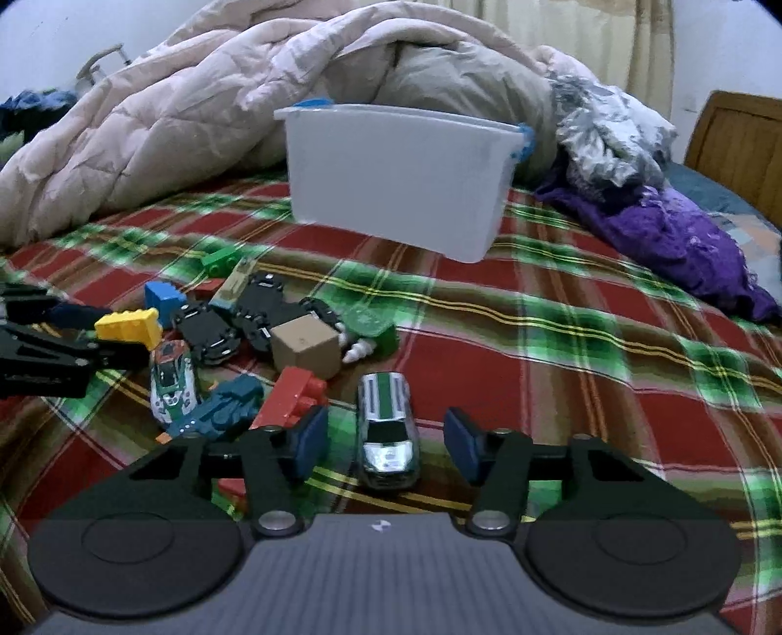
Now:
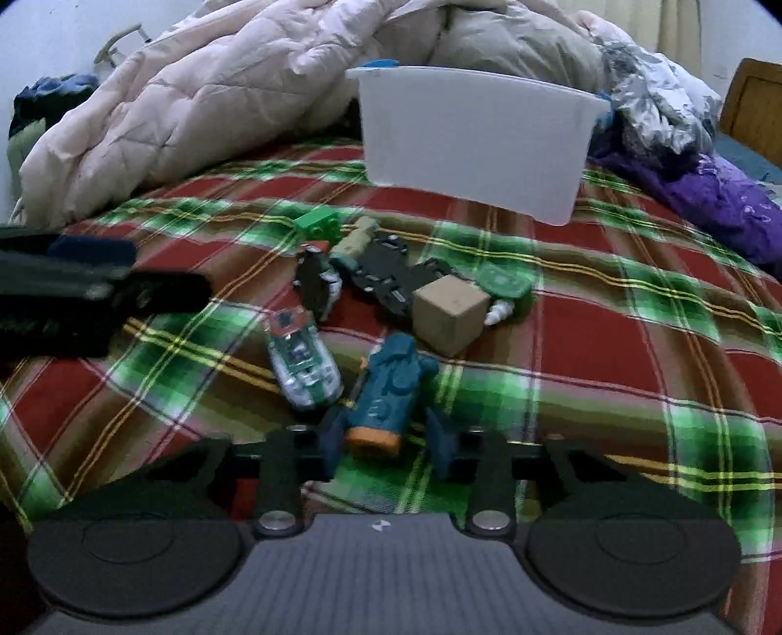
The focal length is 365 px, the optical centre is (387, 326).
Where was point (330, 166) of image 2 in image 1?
[265, 203]
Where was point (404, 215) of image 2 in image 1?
[310, 254]
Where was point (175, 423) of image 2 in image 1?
[77, 429]
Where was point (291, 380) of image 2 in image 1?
[157, 400]
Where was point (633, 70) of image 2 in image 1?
[580, 103]
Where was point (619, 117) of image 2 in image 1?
[563, 152]
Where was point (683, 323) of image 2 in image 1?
[581, 362]
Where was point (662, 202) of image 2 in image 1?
[599, 237]
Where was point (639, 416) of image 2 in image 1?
hidden
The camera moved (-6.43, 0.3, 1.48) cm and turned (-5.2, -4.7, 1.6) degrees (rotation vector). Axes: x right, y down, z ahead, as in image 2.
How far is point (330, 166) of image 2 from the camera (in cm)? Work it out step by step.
In image 1: (265, 203)
Lens distortion: too large to triangulate
Depth ≈ 47.2 cm
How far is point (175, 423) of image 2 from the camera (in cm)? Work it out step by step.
In image 1: (77, 429)
Lens distortion: too large to triangulate
Depth ≈ 16.1 cm
